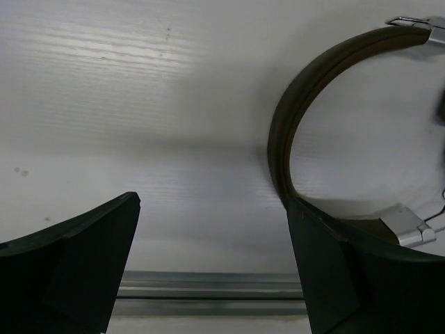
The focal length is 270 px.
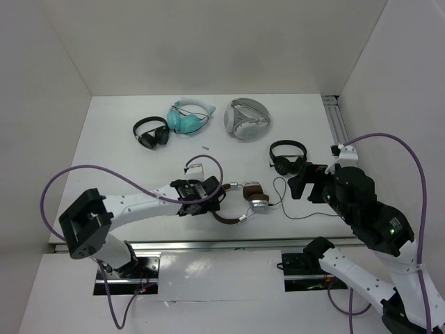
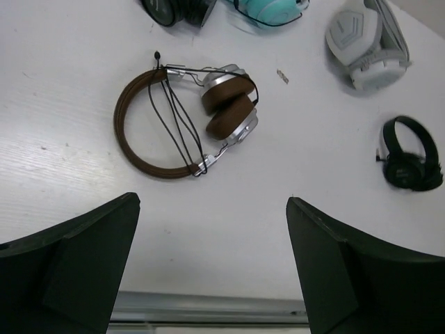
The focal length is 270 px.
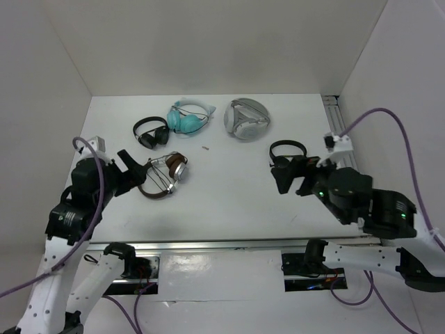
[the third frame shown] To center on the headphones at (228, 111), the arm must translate right.
